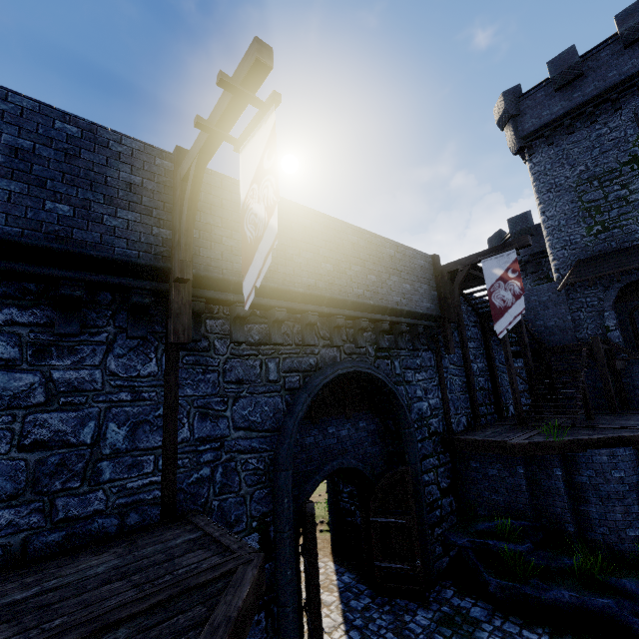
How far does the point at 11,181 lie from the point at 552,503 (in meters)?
14.7

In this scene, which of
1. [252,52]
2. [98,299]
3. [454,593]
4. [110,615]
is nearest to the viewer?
[110,615]

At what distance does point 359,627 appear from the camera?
819cm

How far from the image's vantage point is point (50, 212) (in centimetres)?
501

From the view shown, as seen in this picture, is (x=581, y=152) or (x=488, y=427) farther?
(x=581, y=152)

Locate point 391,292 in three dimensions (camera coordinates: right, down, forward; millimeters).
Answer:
(2407, -913, 10625)

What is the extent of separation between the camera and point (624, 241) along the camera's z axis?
16.2 m

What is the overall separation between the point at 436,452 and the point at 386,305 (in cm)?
558

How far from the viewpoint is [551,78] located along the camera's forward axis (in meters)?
18.5

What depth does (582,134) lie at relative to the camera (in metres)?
17.9

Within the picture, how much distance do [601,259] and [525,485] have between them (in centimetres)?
1353

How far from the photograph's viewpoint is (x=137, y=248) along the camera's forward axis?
5.73 meters

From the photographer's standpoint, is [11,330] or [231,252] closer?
[11,330]

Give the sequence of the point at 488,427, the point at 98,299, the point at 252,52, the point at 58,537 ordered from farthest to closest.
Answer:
the point at 488,427, the point at 98,299, the point at 58,537, the point at 252,52

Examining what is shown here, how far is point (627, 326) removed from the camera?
1633cm

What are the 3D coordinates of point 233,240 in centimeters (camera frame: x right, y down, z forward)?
(-192, -176, 710)

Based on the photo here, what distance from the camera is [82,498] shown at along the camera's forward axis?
492 cm

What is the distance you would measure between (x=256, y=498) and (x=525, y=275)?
998 inches

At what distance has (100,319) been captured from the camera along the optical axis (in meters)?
5.57

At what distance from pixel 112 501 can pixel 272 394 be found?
343cm

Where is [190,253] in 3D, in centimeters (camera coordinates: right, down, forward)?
(-232, -119, 574)

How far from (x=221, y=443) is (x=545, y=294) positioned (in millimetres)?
19701

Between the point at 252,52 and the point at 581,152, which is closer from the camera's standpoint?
the point at 252,52
